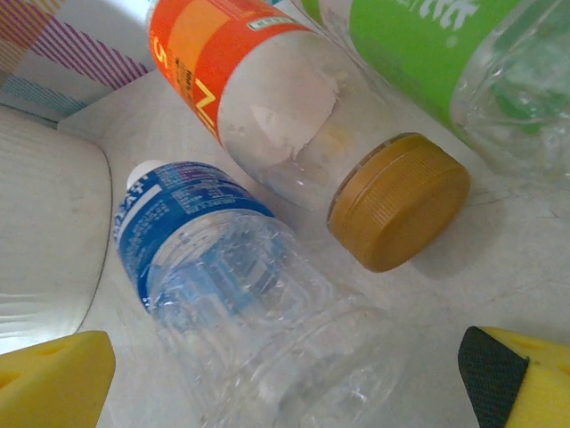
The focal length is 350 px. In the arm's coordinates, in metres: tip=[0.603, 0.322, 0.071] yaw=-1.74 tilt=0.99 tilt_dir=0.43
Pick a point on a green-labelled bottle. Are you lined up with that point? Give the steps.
Green-labelled bottle: pixel (427, 45)
Spot straight below the gripper: (374, 340)
Gap right in the image ≈ 0.048 m
Gap up in the image ≈ 0.064 m
Image right, in the arm's axes = (cos(yaw), sin(yaw)) = (cos(-1.74), sin(-1.74)) = (-0.168, -0.986)
Image up, in the arm's axes = (-sin(yaw), cos(yaw)) = (0.986, -0.168)
Move = gap right * image right + gap up * image up = 0.048 * (-0.168, -0.986) + 0.064 * (0.986, -0.168) = (0.055, -0.058) m
Target = tip + move = (0.603, 0.322) + (0.055, -0.058) = (0.658, 0.264) m
Length of the move = sqrt(0.055^2 + (-0.058)^2) = 0.080 m
Lined up (within 0.02 m)? 0.080 >= 0.02, so no
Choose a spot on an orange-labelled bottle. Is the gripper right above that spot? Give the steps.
Orange-labelled bottle: pixel (259, 89)
Spot straight below the gripper: (374, 340)
Gap right in the image ≈ -0.004 m
Gap up in the image ≈ 0.079 m
Image right, in the arm's axes = (cos(yaw), sin(yaw)) = (cos(-1.74), sin(-1.74)) = (-0.168, -0.986)
Image up, in the arm's axes = (-sin(yaw), cos(yaw)) = (0.986, -0.168)
Move = gap right * image right + gap up * image up = -0.004 * (-0.168, -0.986) + 0.079 * (0.986, -0.168) = (0.079, -0.009) m
Target = tip + move = (0.603, 0.322) + (0.079, -0.009) = (0.682, 0.313) m
Length of the move = sqrt(0.079^2 + (-0.009)^2) = 0.080 m
Lined up (within 0.02 m)? 0.080 >= 0.02, so no
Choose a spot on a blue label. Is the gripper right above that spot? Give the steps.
Blue label: pixel (183, 207)
Spot straight below the gripper: (374, 340)
Gap right in the image ≈ -0.043 m
Gap up in the image ≈ 0.048 m
Image right, in the arm's axes = (cos(yaw), sin(yaw)) = (cos(-1.74), sin(-1.74)) = (-0.168, -0.986)
Image up, in the arm's axes = (-sin(yaw), cos(yaw)) = (0.986, -0.168)
Move = gap right * image right + gap up * image up = -0.043 * (-0.168, -0.986) + 0.048 * (0.986, -0.168) = (0.055, 0.034) m
Target = tip + move = (0.603, 0.322) + (0.055, 0.034) = (0.658, 0.356) m
Length of the move = sqrt(0.055^2 + 0.034^2) = 0.065 m
Lined up (within 0.02 m)? 0.065 >= 0.02, so no
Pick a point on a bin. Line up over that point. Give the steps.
Bin: pixel (44, 242)
Spot straight below the gripper: (374, 340)
Gap right in the image ≈ -0.250 m
Gap up in the image ≈ 0.069 m
Image right, in the arm's axes = (cos(yaw), sin(yaw)) = (cos(-1.74), sin(-1.74)) = (-0.168, -0.986)
Image up, in the arm's axes = (-sin(yaw), cos(yaw)) = (0.986, -0.168)
Move = gap right * image right + gap up * image up = -0.250 * (-0.168, -0.986) + 0.069 * (0.986, -0.168) = (0.110, 0.235) m
Target = tip + move = (0.603, 0.322) + (0.110, 0.235) = (0.713, 0.557) m
Length of the move = sqrt(0.110^2 + 0.235^2) = 0.259 m
Lined up already (within 0.02 m)? 0.259 >= 0.02, so no
